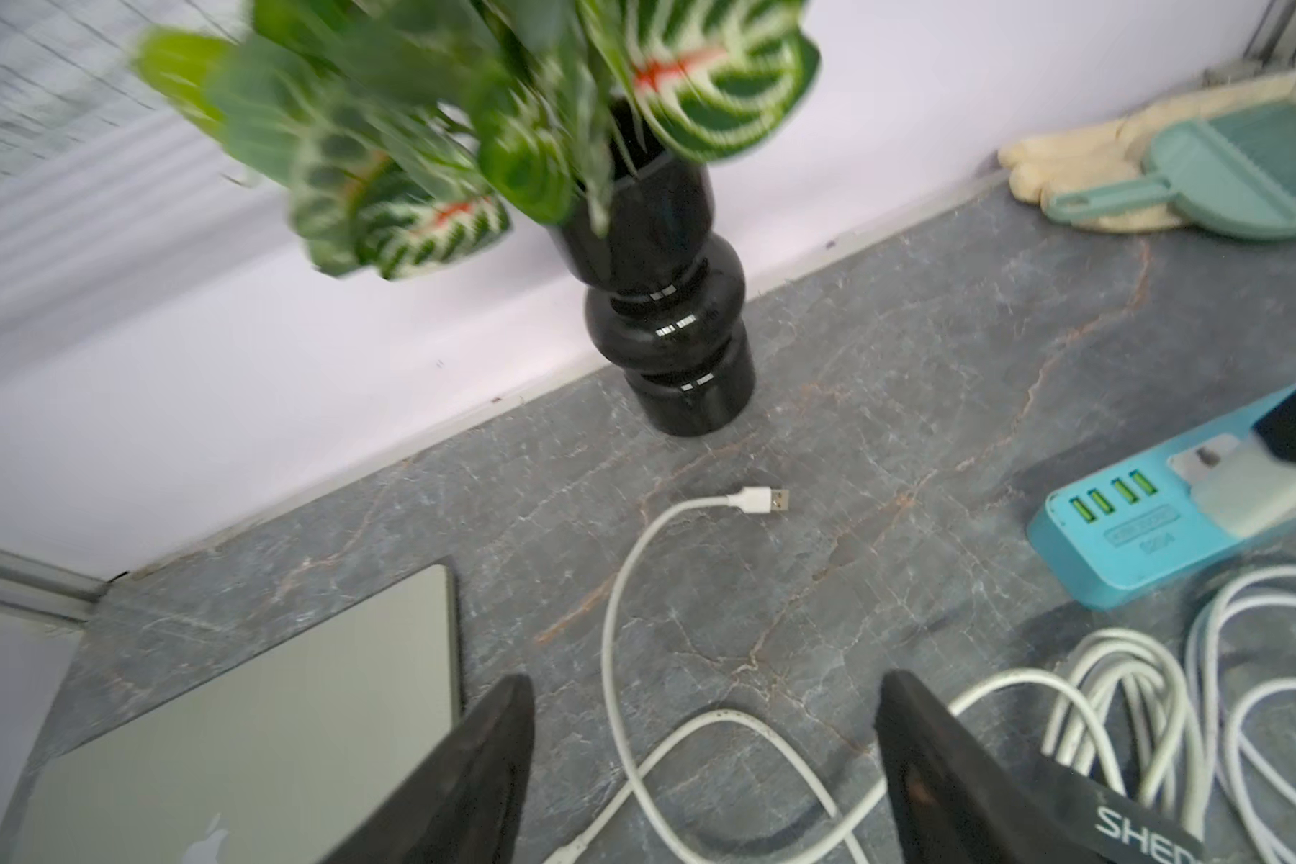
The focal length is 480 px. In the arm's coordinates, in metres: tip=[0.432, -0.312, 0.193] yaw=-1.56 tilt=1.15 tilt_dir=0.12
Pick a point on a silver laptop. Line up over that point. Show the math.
Silver laptop: at (245, 775)
Going straight down, the gripper lands at: (783, 777)
Offset right in the picture ≈ -0.319 m
Offset up in the picture ≈ 0.006 m
Picture right, in the arm's axes = (cos(yaw), sin(yaw)) = (cos(-1.56), sin(-1.56)) = (0.011, -1.000)
Picture up, in the arm's axes = (-sin(yaw), cos(yaw)) = (1.000, 0.011)
Move = offset right × picture right + offset up × picture up = -0.319 × (0.011, -1.000) + 0.006 × (1.000, 0.011) = (0.002, 0.319) m
Target = tip + move = (0.432, -0.312) + (0.002, 0.319) = (0.434, 0.007) m
Length of the move = √(0.002² + 0.319²) = 0.319 m
Lined up before the move (within 0.02 m)? 0.319 ≥ 0.02, so no
